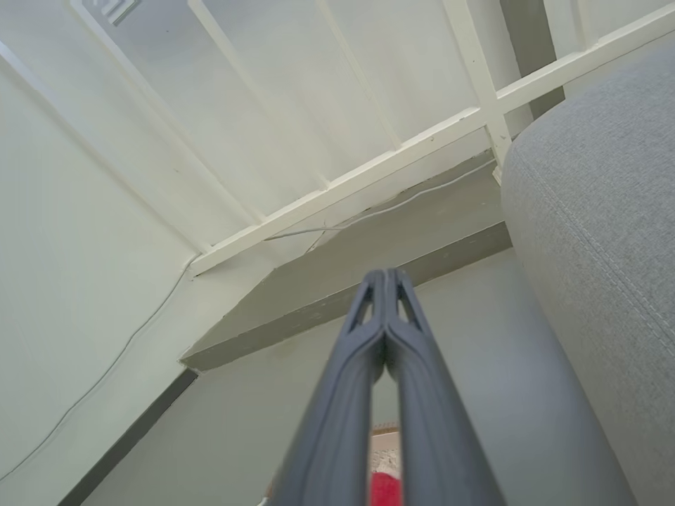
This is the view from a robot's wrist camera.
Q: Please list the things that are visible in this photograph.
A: Visible are a dark grey gripper, a grey fabric-covered piece of furniture, a white frame with bars, a thin cable, pale walls, a grey ledge and a partly hidden red item.
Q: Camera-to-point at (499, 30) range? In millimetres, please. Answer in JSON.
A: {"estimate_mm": 791}
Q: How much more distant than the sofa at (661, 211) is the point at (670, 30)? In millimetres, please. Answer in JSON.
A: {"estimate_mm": 335}
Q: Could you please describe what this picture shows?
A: The picture shows a tilted indoor view past a dark grey gripper, with a rounded grey upholstered surface on the right, pale walls and a white barred frame along the top.
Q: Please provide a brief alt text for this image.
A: Tilted view of a gripper in a pale room
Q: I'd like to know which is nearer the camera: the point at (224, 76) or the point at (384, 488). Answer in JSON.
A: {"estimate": "point at (384, 488)"}
